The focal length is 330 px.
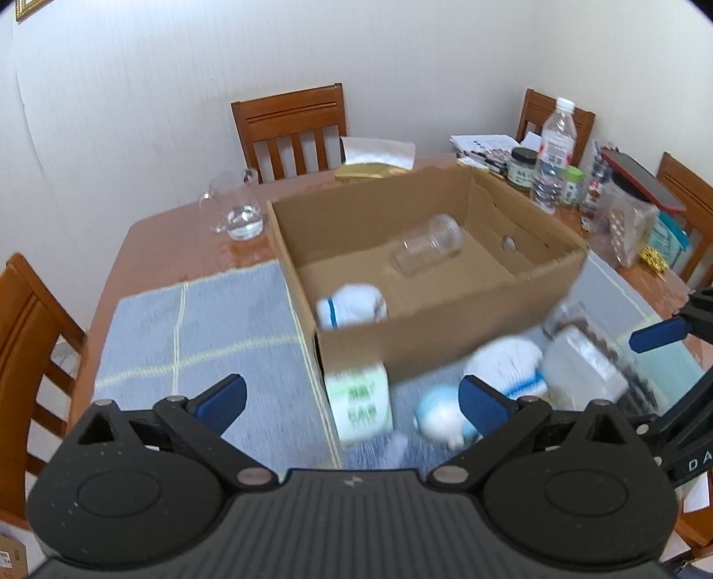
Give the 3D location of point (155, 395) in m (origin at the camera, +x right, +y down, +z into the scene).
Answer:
(-0.210, 0.110, 0.290)

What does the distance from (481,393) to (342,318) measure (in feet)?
0.678

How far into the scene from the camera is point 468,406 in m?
0.124

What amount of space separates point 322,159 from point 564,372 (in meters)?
1.093

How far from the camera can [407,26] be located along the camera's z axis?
93.4cm

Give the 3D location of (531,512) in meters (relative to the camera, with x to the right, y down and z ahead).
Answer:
(0.031, 0.039, 0.043)

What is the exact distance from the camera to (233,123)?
3.231ft

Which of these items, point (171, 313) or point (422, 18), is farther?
point (422, 18)

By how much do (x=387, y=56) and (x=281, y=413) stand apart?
3.987 ft

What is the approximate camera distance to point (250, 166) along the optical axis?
40.40 inches

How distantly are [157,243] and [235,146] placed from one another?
2.182 ft

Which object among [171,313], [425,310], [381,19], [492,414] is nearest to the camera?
[492,414]

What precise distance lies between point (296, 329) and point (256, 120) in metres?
0.887

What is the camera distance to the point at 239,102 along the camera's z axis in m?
0.916

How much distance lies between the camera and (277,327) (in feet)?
1.168

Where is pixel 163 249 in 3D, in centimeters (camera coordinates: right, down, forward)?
(-33.5, -7.2, 50.7)

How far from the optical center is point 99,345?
34.5cm

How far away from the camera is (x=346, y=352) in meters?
0.235

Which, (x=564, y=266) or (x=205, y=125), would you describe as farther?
(x=205, y=125)

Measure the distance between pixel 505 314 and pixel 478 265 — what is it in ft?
0.535

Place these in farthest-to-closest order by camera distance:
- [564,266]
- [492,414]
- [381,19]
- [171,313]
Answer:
[381,19]
[171,313]
[564,266]
[492,414]

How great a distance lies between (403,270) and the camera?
420mm

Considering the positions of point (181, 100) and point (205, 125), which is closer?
point (181, 100)
